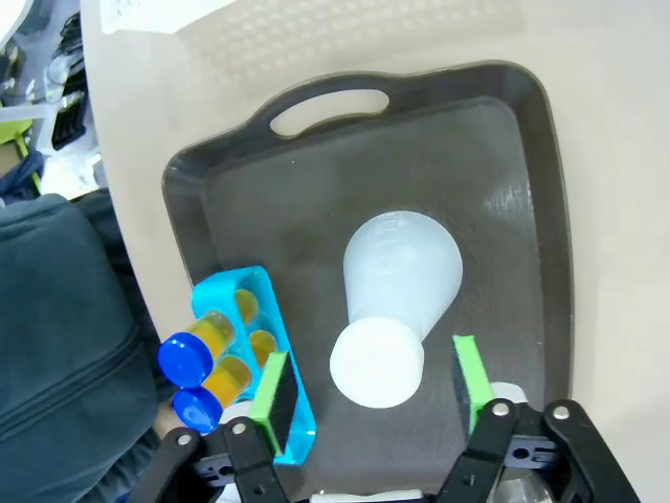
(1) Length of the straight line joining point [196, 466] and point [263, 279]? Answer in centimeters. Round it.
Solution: 21 centimeters.
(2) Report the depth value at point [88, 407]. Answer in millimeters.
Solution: 316 millimeters.
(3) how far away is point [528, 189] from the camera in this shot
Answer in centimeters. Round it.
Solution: 24 centimeters.
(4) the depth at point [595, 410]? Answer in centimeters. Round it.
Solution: 27 centimeters.
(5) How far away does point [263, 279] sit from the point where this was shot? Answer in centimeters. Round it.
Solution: 30 centimeters.
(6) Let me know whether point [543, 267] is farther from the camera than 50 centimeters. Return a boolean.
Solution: False
